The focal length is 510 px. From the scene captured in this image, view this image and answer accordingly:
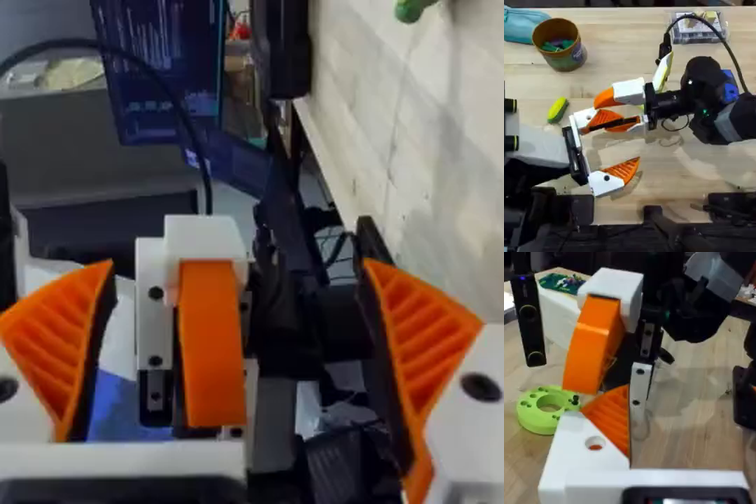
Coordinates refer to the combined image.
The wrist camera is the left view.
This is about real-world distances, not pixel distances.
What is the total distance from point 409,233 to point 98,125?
262.2cm

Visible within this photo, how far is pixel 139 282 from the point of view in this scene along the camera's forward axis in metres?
0.259

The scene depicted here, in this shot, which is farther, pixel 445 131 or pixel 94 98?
pixel 94 98

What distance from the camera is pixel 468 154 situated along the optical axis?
0.289 meters

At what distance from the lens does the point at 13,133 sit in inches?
104.65

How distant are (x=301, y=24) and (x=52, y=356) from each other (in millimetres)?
595

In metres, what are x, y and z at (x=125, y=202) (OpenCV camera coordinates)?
(-0.728, -0.286, 2.895)

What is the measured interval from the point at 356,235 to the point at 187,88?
115.3 cm

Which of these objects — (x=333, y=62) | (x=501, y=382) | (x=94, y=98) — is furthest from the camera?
(x=94, y=98)

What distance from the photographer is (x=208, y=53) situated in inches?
56.54

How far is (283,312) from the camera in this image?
0.351 m

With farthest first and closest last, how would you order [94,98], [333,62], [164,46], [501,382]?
[94,98], [164,46], [333,62], [501,382]

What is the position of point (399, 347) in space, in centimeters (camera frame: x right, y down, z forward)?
(3.8, 2.5, 13.4)

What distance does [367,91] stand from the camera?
17.47 inches

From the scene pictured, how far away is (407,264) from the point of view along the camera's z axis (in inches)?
15.60

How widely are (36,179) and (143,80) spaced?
1615mm

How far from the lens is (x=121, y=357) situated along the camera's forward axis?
304mm

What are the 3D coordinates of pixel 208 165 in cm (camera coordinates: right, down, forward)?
(-7.9, -15.7, 92.7)

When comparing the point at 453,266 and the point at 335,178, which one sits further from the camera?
the point at 335,178

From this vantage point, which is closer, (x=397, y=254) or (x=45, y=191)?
(x=397, y=254)

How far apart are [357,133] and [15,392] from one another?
427mm

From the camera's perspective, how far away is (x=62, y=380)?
11.9 cm

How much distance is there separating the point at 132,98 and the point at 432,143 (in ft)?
4.383
